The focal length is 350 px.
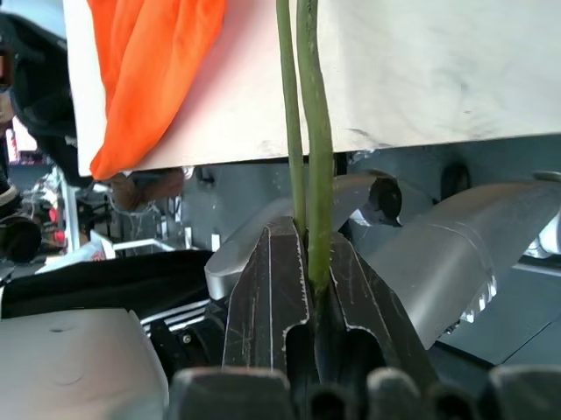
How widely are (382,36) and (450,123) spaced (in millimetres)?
45

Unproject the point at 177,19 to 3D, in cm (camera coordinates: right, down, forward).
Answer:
(-6.3, -12.1, 22.0)

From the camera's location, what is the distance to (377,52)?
0.139m

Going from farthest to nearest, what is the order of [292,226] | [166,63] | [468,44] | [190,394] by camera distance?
[166,63], [468,44], [292,226], [190,394]

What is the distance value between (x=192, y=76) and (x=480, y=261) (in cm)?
28.8

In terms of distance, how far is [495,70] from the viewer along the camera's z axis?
0.109m

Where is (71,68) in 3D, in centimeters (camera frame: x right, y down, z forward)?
(-41.7, -28.6, 70.2)

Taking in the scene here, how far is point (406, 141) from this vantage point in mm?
135

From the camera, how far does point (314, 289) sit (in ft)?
0.217

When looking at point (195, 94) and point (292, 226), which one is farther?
point (195, 94)

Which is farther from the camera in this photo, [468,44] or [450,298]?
[450,298]

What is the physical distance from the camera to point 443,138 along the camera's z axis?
0.408 ft

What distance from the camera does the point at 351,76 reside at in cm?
15.0

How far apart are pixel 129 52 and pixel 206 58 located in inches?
3.47

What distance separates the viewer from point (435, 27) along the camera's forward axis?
0.121 meters

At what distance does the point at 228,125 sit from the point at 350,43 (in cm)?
10.4

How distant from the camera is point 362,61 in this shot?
0.144 m

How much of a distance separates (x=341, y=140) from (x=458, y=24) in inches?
2.40

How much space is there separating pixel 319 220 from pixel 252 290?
18 mm

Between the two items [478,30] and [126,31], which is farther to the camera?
[126,31]

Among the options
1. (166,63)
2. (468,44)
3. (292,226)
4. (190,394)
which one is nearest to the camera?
(190,394)

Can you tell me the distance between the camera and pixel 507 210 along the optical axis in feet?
1.183

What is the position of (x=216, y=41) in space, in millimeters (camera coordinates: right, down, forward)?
(-38, -107, 221)
